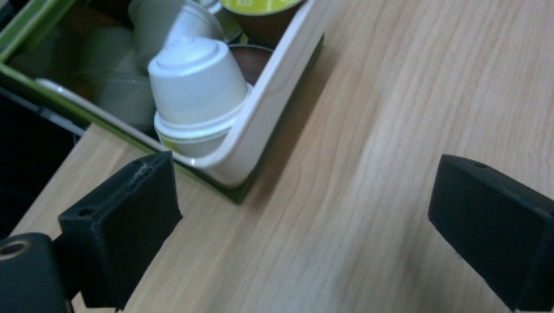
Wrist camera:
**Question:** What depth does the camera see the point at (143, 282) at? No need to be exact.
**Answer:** 194 mm

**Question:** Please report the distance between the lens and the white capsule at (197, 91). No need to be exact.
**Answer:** 121 mm

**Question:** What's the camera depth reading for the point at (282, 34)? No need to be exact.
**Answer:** 149 mm

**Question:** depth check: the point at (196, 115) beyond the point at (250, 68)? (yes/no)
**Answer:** No

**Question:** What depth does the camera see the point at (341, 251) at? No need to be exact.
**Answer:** 137 mm

